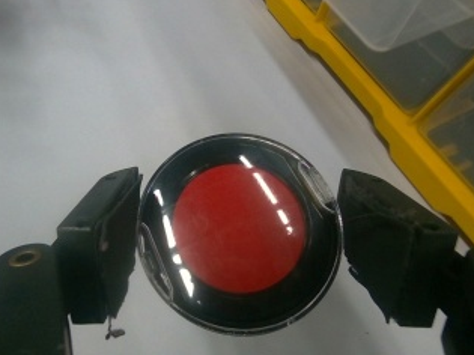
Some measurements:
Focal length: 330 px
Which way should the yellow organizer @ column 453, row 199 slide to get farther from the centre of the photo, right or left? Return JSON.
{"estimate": "right"}
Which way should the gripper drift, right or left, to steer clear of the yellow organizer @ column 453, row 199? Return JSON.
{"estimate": "left"}
